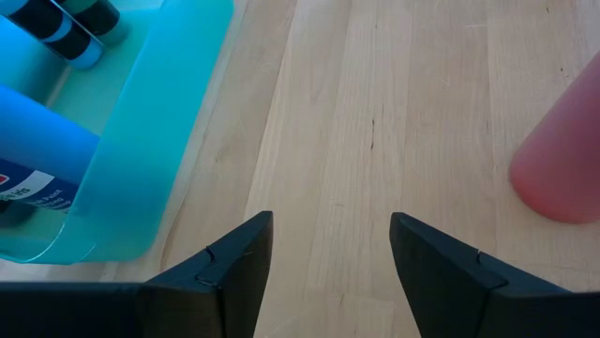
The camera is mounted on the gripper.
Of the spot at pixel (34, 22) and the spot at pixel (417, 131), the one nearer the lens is the spot at pixel (417, 131).
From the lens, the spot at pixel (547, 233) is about 5.7 inches away.
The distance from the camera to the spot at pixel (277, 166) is 7.8 inches.
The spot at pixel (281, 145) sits 8.0 inches from the camera.
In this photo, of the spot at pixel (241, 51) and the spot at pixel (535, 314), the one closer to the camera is the spot at pixel (535, 314).
